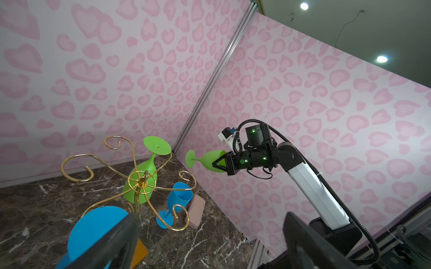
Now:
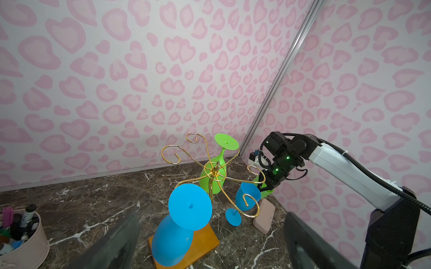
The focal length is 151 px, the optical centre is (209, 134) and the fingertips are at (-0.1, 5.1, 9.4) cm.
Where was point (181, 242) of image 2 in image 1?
out of view
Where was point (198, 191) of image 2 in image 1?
[117, 214]
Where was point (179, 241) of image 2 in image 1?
out of view
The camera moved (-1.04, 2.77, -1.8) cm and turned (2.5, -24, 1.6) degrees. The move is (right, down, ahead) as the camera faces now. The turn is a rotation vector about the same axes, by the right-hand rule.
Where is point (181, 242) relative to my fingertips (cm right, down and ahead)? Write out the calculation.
Match in image 1: out of view, so can't triangulate
Depth by eye ≈ 28.7 cm
Right of the camera ≈ -5.3 cm
Down from the camera ≈ 19.2 cm
From the fingertips = (right, down, depth) − fingertips = (-5.3, 19.2, 28.7) − (-0.1, 5.1, 9.4) = (-5.2, 14.1, 19.3) cm
Would closing now pinch that exact spot? no
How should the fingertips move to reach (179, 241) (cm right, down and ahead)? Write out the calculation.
Match in image 1: out of view, so can't triangulate
Depth by eye ≈ 28.5 cm
Right of the camera ≈ -5.7 cm
Down from the camera ≈ 18.9 cm
From the fingertips = (right, down, depth) − fingertips = (-5.7, 18.9, 28.5) − (-0.1, 5.1, 9.4) = (-5.6, 13.8, 19.1) cm
Would closing now pinch that exact spot? no
